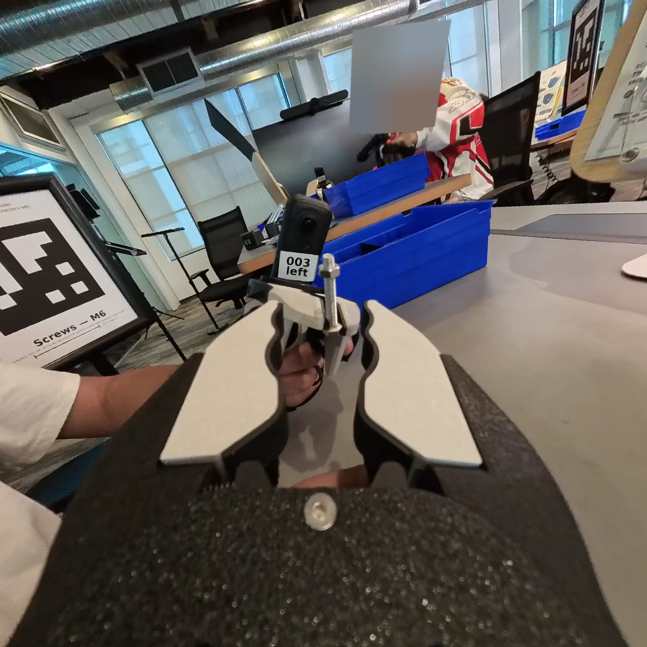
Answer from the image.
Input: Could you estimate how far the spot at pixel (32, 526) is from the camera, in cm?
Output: 27.9 centimetres
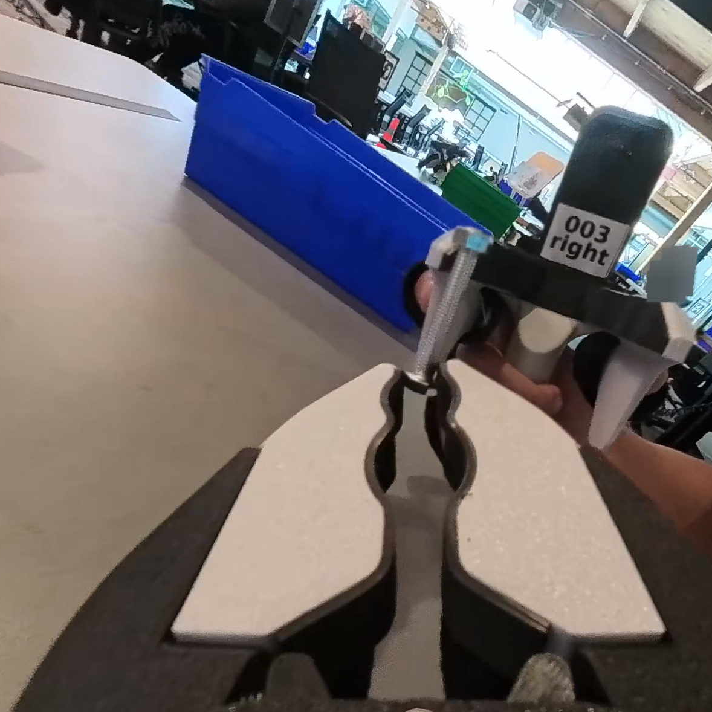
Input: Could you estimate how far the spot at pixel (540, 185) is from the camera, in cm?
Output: 238.8 centimetres
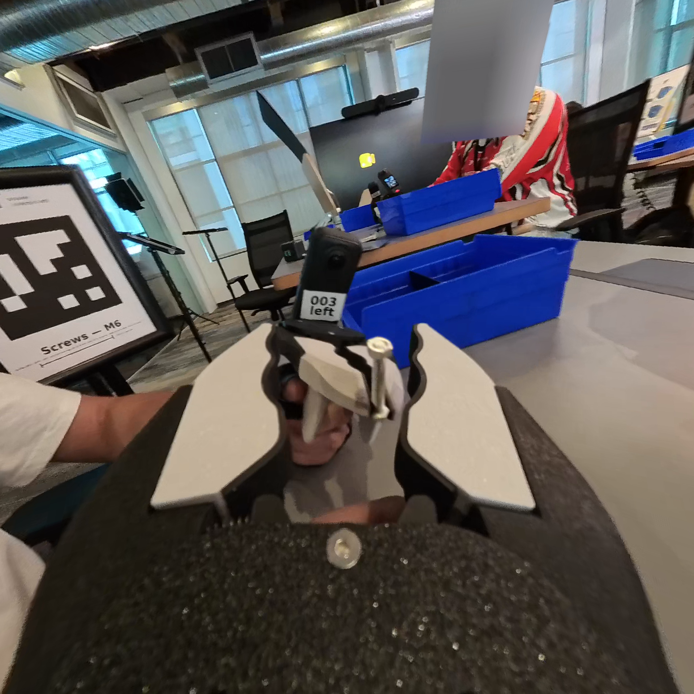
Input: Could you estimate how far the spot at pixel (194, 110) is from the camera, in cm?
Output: 404.9 centimetres
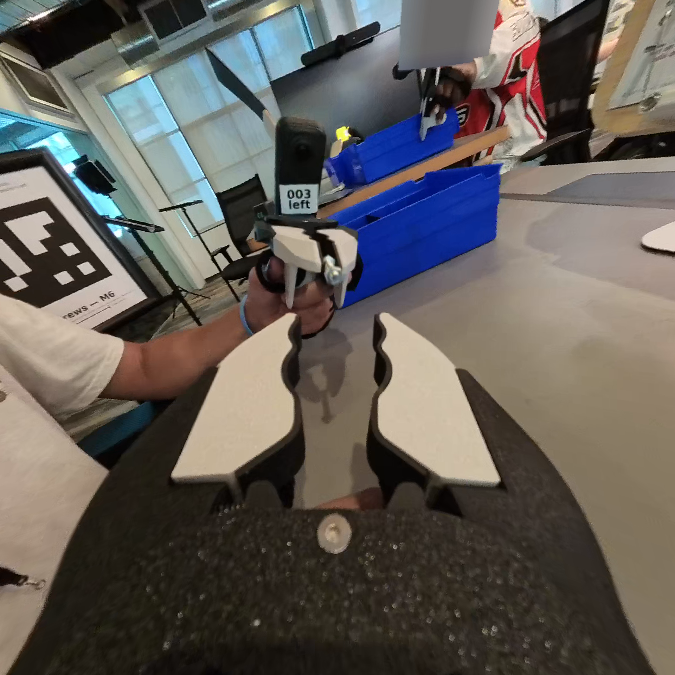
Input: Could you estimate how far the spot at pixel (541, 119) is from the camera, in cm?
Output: 112.8 centimetres
